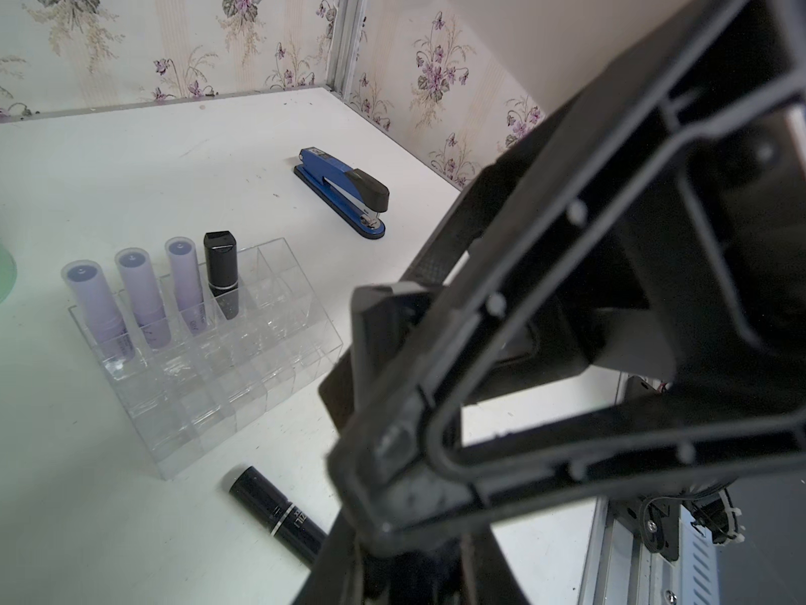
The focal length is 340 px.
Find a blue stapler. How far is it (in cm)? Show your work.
Pixel: (356, 196)
Edge pixels: (306, 148), (378, 215)
Size in the image = √((378 − 306)² + (215 − 148)²) = 98 px
Physical size ≈ 13.5 cm
Depth = focal length × physical size / size in the image = 340 × 13.5 / 98 = 46.8 cm
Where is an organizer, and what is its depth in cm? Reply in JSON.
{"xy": [202, 391], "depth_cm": 26.7}
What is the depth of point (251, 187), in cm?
43.3
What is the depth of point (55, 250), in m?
0.299
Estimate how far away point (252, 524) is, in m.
0.234
